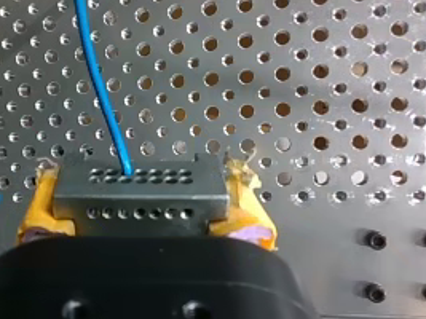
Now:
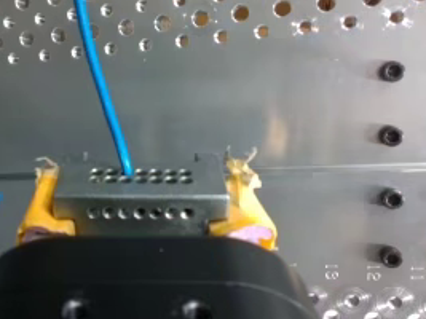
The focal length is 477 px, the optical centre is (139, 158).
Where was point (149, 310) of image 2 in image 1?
on the gripper
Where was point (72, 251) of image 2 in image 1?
on the gripper
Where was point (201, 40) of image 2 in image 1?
hidden
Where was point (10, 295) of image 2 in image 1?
on the gripper
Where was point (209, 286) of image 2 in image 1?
on the gripper
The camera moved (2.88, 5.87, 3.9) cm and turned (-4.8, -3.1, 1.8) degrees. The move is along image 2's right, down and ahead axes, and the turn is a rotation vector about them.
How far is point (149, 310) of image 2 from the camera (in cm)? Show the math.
Match in image 1: it moves with the camera, so can't triangulate
Estimated depth ≈ 7.6 cm
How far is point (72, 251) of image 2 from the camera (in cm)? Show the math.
Match in image 1: it moves with the camera, so can't triangulate
Estimated depth ≈ 8.8 cm
